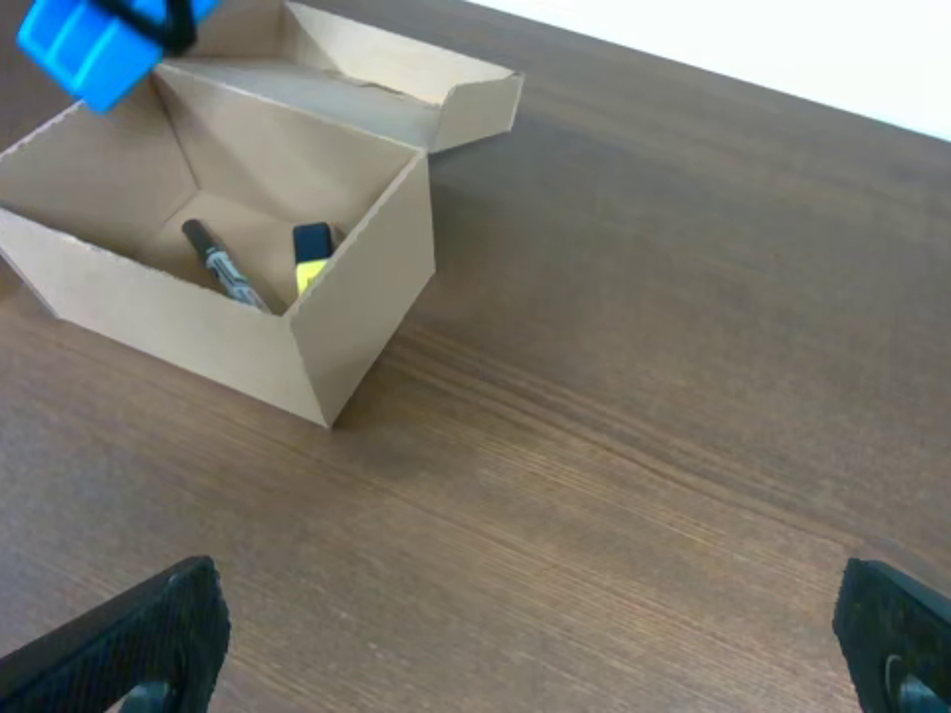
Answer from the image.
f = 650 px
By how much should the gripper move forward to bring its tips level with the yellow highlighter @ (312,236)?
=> 34.5 centimetres ahead.
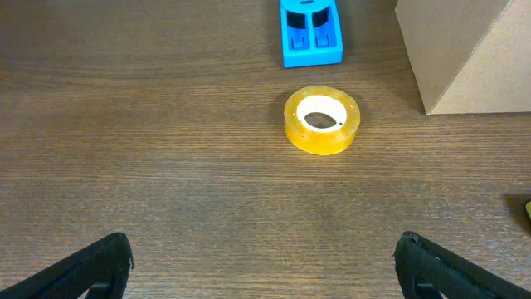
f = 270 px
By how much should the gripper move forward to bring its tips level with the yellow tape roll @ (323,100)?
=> 13.7 centimetres ahead.
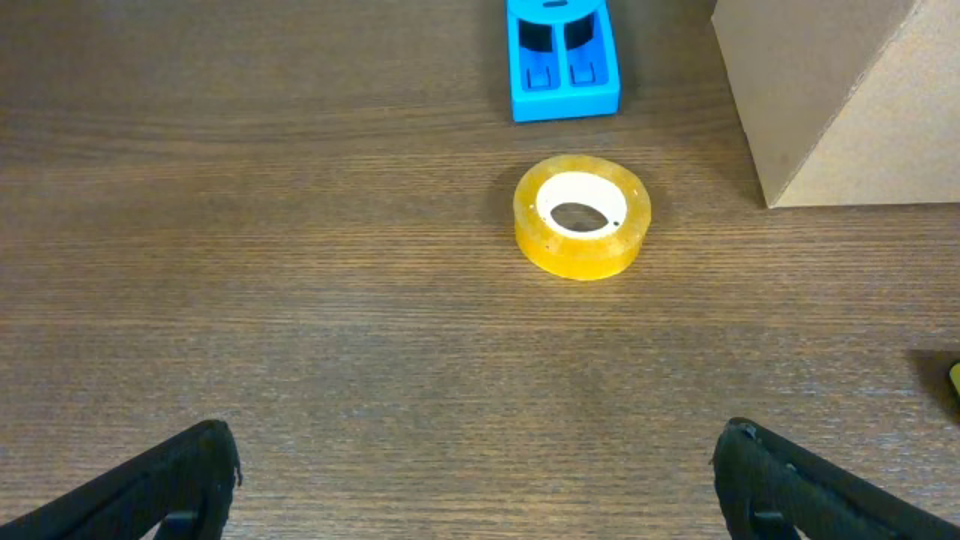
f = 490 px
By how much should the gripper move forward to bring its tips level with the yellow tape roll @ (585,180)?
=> 13.7 centimetres ahead.
